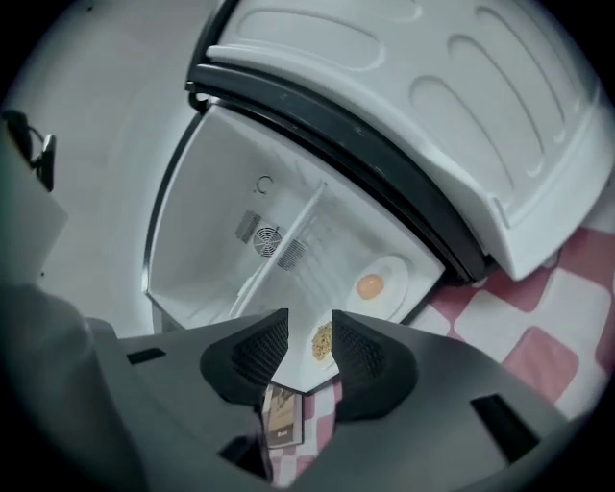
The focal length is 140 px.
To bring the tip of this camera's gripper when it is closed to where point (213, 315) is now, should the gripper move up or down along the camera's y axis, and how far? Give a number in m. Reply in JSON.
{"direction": "down", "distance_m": 0.118}

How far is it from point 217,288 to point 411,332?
435mm

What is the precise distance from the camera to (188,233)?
0.841 ft

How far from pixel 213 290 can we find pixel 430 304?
49.2 centimetres

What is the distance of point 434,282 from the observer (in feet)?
0.579

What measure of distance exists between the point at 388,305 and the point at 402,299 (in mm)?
28

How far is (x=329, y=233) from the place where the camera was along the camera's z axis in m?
0.381

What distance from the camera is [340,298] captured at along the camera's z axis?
0.407 meters

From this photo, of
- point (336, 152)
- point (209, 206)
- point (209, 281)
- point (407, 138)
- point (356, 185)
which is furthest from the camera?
point (209, 281)

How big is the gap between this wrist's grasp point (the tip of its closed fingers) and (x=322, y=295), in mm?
330

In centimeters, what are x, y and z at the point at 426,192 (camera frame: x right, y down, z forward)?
(9.8, -4.2, 9.8)

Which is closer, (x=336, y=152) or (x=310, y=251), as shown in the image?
(x=336, y=152)

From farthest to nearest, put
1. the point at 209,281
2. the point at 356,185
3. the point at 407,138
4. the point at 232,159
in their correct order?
the point at 209,281 > the point at 232,159 > the point at 356,185 > the point at 407,138

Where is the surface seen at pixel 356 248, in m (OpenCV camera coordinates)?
(0.131, 0.015, 0.384)

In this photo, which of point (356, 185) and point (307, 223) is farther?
point (307, 223)

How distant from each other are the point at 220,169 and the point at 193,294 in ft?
0.963

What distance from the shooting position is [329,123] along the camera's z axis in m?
0.093

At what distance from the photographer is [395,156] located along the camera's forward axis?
92 mm

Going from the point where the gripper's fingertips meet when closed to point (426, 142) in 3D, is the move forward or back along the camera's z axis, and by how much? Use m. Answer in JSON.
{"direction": "back", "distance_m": 0.030}

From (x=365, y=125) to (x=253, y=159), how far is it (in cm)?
27.3

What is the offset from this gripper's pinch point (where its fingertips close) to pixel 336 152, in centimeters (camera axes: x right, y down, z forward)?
(3.1, -12.8, 0.2)

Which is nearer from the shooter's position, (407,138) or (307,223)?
(407,138)

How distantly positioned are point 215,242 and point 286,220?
0.709ft

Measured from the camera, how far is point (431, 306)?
19.6cm

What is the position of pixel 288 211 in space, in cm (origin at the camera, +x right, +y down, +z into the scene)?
(-4.9, -7.9, 36.8)

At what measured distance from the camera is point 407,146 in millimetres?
84

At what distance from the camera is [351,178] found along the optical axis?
14.9 cm
